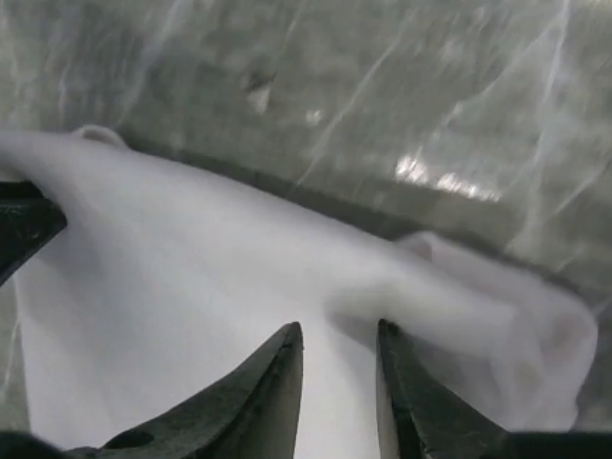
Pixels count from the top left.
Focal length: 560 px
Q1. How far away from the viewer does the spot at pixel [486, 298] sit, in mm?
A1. 136 millimeters

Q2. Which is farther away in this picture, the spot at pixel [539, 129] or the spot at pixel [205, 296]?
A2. The spot at pixel [205, 296]

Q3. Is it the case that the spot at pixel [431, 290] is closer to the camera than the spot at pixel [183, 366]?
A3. Yes

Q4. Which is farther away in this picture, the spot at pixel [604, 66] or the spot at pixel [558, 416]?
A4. The spot at pixel [558, 416]

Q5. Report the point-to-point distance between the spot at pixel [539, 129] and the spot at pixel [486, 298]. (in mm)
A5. 42 millimeters

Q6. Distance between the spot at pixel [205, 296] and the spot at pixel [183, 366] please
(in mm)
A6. 40 millimeters

